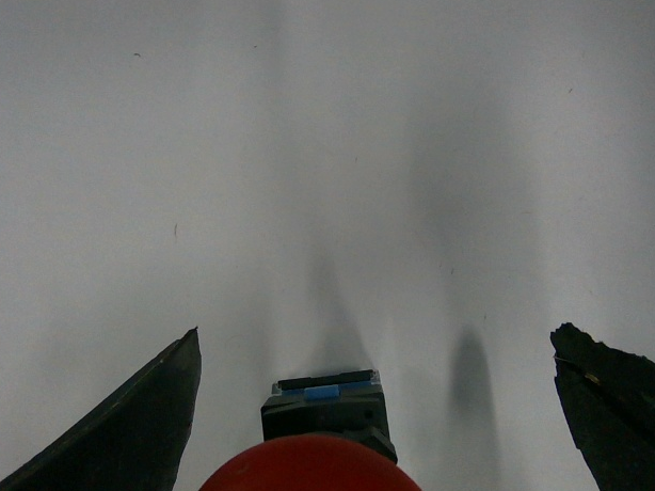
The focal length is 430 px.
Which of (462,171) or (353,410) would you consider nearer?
(353,410)

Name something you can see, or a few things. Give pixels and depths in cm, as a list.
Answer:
- red button (309, 476): 6.4 cm

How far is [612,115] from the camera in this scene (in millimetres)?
129

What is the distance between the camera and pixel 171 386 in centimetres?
8.7

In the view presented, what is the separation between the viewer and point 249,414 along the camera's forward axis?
0.404 ft

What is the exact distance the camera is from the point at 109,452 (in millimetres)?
71

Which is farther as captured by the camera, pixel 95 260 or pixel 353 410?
pixel 95 260

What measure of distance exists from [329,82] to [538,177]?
2.76 inches

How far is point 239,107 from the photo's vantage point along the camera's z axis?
0.139m

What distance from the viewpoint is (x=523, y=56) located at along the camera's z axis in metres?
0.133

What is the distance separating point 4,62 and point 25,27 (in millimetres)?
14

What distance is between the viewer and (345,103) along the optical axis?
0.136 meters

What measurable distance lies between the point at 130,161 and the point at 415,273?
0.317ft

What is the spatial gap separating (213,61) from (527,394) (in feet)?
0.458

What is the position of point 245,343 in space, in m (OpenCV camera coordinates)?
(-0.024, 0.029, 0.128)

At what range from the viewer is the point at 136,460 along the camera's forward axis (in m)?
0.077

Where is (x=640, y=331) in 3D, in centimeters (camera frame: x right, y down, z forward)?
(8.8, 2.4, 11.9)

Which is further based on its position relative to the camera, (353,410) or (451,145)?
(451,145)
